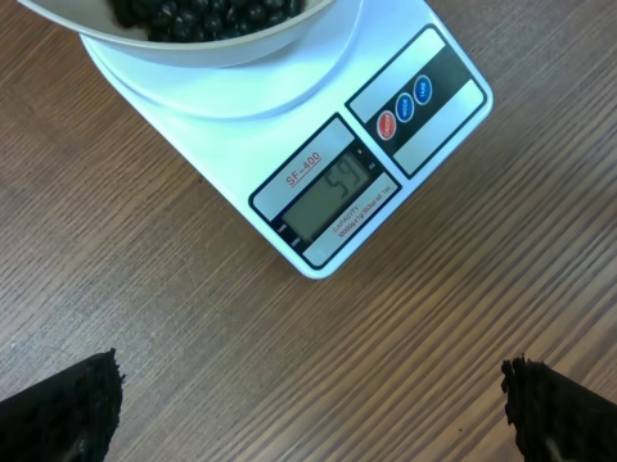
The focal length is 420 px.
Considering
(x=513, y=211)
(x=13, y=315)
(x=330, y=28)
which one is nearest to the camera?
(x=330, y=28)

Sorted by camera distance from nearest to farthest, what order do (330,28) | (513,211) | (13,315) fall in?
(330,28) < (13,315) < (513,211)

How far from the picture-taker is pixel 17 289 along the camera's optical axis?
0.757 ft

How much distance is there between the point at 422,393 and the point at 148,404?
163 millimetres

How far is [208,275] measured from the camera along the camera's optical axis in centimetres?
24.0

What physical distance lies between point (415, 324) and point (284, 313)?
8.1 cm

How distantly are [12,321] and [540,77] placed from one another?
1.120 feet

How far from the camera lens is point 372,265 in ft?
0.82

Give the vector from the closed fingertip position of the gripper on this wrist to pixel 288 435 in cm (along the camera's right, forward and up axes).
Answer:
(-1.4, 15.4, -8.9)

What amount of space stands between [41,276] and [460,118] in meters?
0.25

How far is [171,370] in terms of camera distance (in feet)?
0.79

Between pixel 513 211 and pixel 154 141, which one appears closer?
pixel 154 141

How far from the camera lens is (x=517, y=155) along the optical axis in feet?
0.84

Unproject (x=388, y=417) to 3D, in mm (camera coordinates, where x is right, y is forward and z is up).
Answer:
(50, 254, -115)

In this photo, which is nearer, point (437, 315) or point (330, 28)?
point (330, 28)

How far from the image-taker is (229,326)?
24.3 cm

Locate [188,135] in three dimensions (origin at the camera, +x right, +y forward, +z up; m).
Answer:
(-0.060, 0.213, 0.048)

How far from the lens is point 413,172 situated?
23.3 centimetres

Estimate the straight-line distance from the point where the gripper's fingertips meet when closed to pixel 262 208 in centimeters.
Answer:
13.5

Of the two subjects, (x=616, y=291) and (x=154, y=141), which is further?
(x=616, y=291)

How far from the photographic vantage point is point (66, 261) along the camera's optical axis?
233 millimetres

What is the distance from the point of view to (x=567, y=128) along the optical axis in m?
0.26

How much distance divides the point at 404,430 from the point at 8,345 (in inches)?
9.16

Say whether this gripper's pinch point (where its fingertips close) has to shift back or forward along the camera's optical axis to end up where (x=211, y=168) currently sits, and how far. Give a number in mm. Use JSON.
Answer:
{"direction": "forward", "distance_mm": 120}

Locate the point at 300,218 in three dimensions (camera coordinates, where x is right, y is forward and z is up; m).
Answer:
(-0.004, 0.224, 0.007)

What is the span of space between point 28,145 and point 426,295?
0.788 feet

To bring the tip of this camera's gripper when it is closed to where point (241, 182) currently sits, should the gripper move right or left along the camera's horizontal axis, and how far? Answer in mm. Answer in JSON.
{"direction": "left", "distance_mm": 37}
